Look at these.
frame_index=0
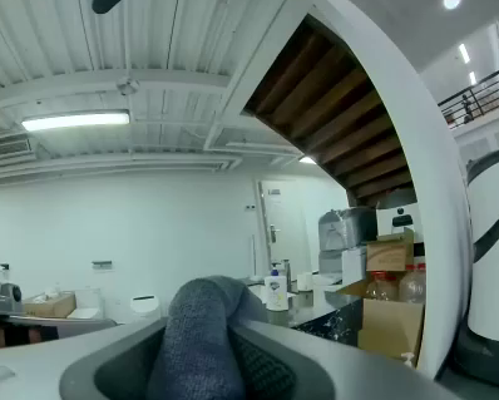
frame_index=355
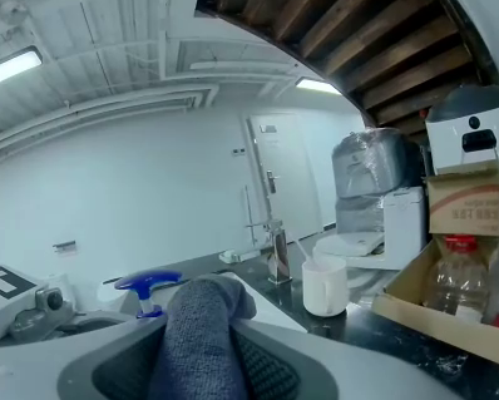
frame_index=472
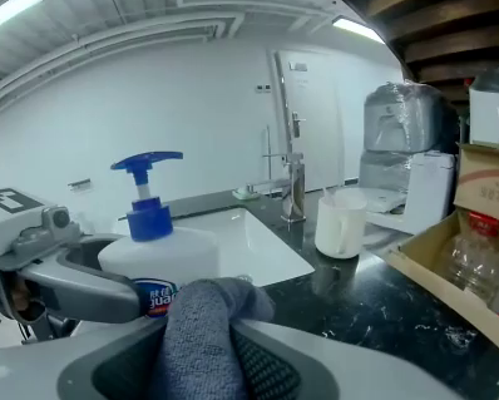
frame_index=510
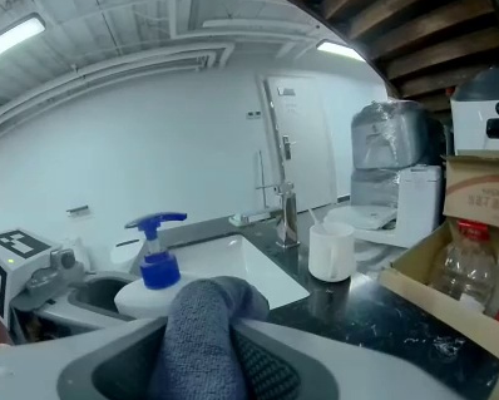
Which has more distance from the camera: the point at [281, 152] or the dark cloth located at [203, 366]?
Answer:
point at [281, 152]
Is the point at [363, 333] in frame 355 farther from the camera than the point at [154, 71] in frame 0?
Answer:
no
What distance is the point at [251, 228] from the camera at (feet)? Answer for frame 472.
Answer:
2.1
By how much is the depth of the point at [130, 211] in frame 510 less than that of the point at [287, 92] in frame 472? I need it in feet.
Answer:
1.5
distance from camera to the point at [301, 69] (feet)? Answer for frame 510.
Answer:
9.2
